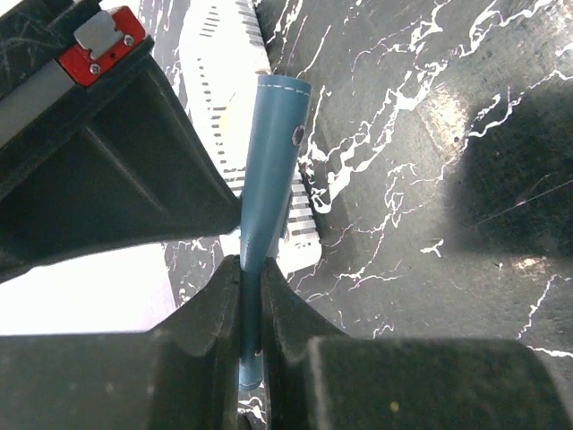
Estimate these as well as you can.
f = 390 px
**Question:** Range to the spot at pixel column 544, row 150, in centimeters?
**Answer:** 17

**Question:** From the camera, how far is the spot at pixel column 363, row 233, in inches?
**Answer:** 10

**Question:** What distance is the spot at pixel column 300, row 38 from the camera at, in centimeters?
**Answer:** 29

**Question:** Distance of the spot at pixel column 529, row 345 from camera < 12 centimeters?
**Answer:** No

